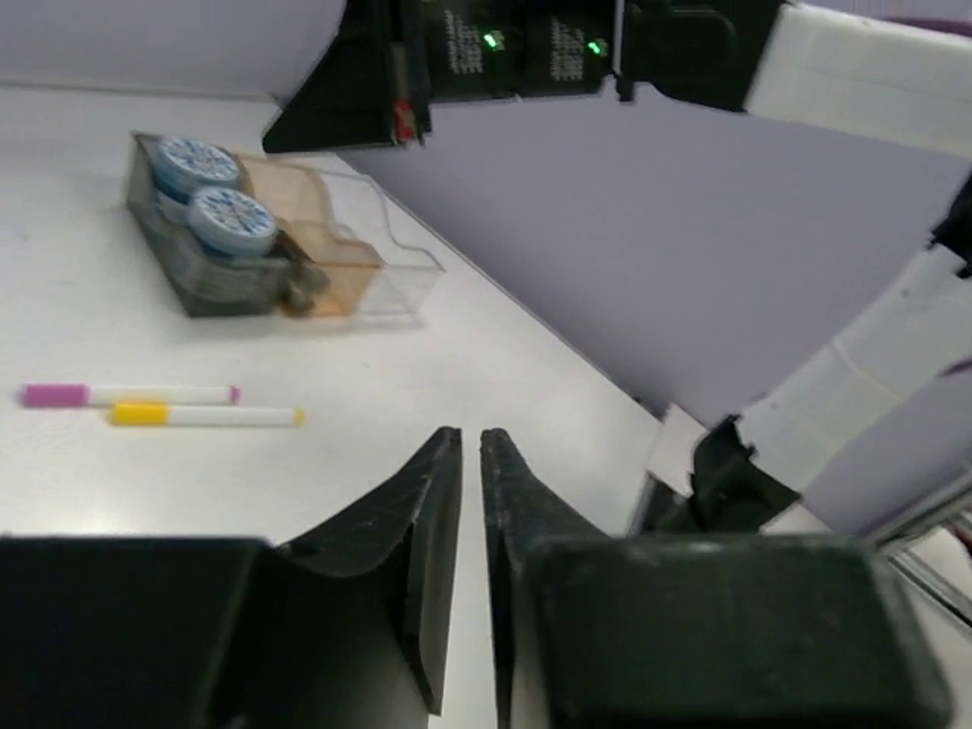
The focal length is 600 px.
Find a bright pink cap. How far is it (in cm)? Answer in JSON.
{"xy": [38, 395], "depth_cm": 34.2}
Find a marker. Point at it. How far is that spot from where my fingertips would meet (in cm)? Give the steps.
Where the fingertips would meet: pixel (467, 438), depth ≈ 14.9 cm
Marker: pixel (126, 413), depth ≈ 36.4 cm
Ahead = object depth - fingertip depth = 36.4 - 14.9 = 21.5 cm
Right of the fingertips ≈ -21.9 cm
Down from the fingertips ≈ 0.9 cm
Total distance = √(ahead² + right² + down²) = √(21.5² + (-21.9)² + 0.9²) = 30.7 cm
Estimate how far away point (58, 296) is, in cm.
40.5
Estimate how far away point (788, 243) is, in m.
0.688
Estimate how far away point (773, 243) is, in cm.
69.5
